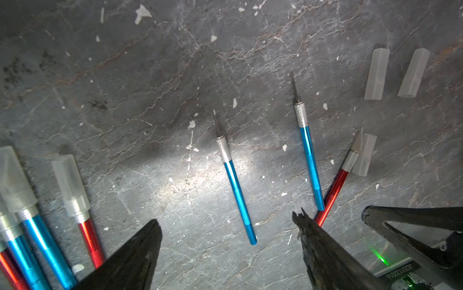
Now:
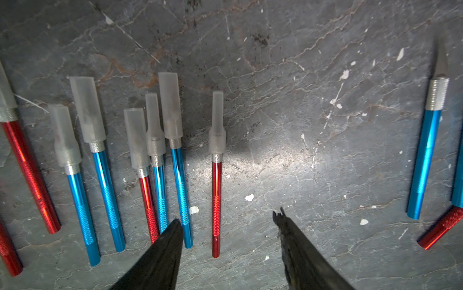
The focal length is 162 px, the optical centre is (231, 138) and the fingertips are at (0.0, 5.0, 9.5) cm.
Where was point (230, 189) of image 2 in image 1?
[112, 240]
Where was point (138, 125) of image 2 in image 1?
out of view
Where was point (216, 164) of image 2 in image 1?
[83, 223]
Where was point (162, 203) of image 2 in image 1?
[32, 273]
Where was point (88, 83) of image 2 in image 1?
out of view
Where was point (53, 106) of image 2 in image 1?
out of view
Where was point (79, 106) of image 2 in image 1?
out of view
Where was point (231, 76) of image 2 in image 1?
[78, 140]
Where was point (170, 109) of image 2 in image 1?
[6, 184]
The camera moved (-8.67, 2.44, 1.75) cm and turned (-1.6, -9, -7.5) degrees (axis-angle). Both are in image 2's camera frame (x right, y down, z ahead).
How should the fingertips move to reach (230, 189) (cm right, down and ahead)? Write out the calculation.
Same point in image 1: (112, 240)
Lens distortion: small
Corrected for the turn = (112, 240) rotated by (1.6, 9, 7.5) degrees = (139, 211)
Parallax in x = 139 − 230 = -91 px
Pixels from centre = 139 − 231 = -92 px
Depth = (focal length × move right − pixels from centre × move ahead) ÷ parallax = (162 × (-8.67) − (-92) × 1.75) ÷ (-91) = (-1404.54 − (-161)) ÷ (-91) = -1243.54 ÷ (-91) = 13.7 cm
Right of the camera ≈ -0.1 cm
Down from the camera ≈ 4.0 cm
From the fingertips = (right, down, depth) − fingertips = (-0.1, 4.0, 13.7) − (0.0, 5.0, 9.5) = (-0.1, -1.0, 4.2) cm
If I closed now, would that point be between the fingertips? no
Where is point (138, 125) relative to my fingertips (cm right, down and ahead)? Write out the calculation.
Same point in image 1: out of view, so can't triangulate
Depth ≈ 11.2 cm
Right of the camera = (x − centre x) × depth ÷ focal length = (138 − 231) × 11.2 ÷ 162 = -6.4 cm
Down from the camera = (y − centre y) × depth ÷ focal length = (125 − 138) × 11.2 ÷ 162 = -0.9 cm
From the fingertips = (right, down, depth) − fingertips = (-6.4, -0.9, 11.2) − (0.0, 5.0, 9.5) = (-6.4, -5.9, 1.7) cm
If I closed now, would that point be between the fingertips? no
